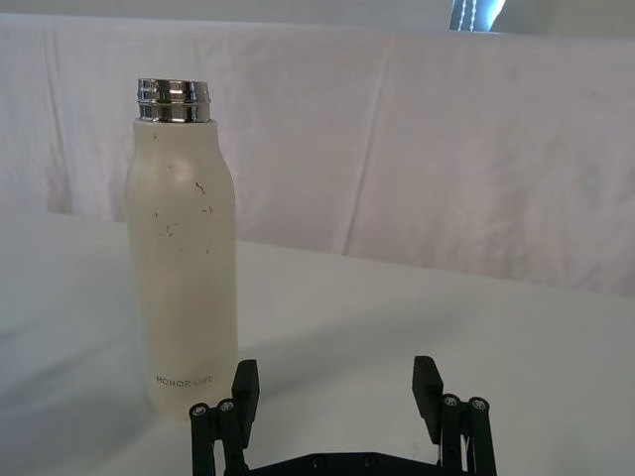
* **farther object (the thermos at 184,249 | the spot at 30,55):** the spot at 30,55
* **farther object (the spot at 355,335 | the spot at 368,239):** the spot at 368,239
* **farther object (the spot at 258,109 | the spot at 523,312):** the spot at 258,109
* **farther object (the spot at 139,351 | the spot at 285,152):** the spot at 285,152
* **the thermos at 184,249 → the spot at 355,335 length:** 22 cm
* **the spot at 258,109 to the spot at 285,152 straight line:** 7 cm
